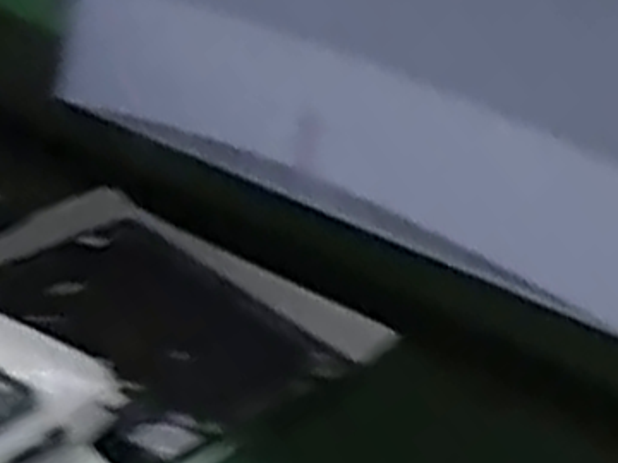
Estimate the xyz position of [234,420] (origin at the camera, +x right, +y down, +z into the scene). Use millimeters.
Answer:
(-45, 116, 828)

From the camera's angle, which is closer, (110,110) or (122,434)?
(122,434)

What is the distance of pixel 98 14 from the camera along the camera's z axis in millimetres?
921

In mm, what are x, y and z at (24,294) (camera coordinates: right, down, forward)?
(-194, 43, 922)

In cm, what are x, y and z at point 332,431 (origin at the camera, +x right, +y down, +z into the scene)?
(1.4, 12.1, 82.5)

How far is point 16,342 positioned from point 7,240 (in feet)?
0.589

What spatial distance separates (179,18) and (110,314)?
0.211 meters

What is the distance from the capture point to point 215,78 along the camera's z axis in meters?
0.864

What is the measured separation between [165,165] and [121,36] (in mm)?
156

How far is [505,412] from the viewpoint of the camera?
33.08 inches

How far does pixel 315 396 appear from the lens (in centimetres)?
85.3

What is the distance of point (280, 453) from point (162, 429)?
0.073 m

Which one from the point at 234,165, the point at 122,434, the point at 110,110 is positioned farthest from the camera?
the point at 110,110

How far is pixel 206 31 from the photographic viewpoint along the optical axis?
2.697 ft

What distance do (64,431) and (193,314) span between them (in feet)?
0.546

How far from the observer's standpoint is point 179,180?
105.0cm

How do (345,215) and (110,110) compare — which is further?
(110,110)

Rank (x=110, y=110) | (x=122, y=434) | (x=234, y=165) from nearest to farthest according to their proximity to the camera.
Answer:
(x=122, y=434)
(x=234, y=165)
(x=110, y=110)

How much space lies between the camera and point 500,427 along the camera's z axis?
844mm

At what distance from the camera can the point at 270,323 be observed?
2.889 feet

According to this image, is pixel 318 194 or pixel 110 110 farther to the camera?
pixel 110 110

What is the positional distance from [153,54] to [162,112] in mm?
56

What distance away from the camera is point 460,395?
32.82 inches
